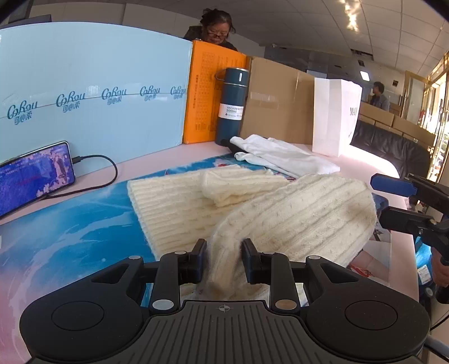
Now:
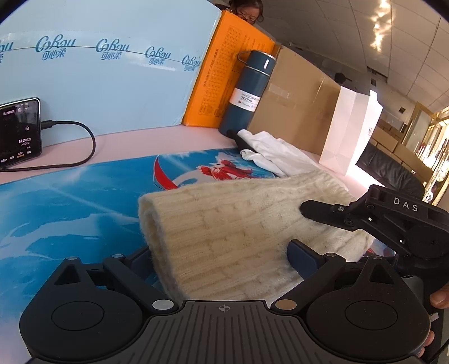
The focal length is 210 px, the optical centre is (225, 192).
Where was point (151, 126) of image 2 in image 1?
[158, 149]
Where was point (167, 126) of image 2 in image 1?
[171, 147]
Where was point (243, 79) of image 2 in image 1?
[225, 94]
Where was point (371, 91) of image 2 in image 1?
[361, 72]
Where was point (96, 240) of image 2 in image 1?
[131, 226]
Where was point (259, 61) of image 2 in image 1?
[234, 76]
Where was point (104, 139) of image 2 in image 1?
[123, 165]
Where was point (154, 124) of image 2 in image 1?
[159, 147]
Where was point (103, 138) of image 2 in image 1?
[122, 165]
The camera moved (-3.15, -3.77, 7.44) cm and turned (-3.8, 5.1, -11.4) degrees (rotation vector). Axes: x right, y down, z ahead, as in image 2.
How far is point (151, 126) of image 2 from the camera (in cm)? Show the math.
Match in image 1: (158, 149)
Lens distortion: too large to triangulate
Estimated depth ~ 37.2 cm
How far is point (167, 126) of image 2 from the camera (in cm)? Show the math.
Match in image 1: (171, 147)
Lens distortion: too large to triangulate
Estimated depth ~ 41.0 cm
